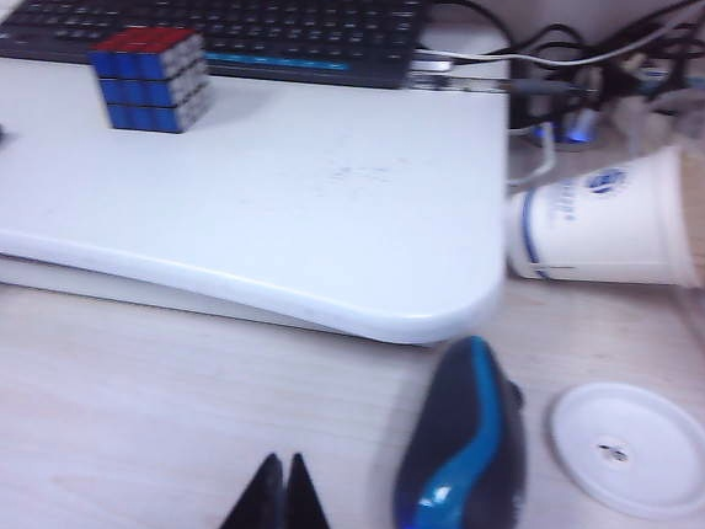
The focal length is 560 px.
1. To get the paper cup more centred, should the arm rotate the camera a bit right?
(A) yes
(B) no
A
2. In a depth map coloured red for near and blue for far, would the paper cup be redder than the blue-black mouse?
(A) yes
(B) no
B
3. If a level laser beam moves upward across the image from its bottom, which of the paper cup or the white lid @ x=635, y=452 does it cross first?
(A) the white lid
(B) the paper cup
A
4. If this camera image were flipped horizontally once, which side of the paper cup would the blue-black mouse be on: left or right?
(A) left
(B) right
B
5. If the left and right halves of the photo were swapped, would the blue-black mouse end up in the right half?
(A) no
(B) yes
A
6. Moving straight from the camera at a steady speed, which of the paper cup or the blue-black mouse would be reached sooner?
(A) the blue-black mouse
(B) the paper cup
A
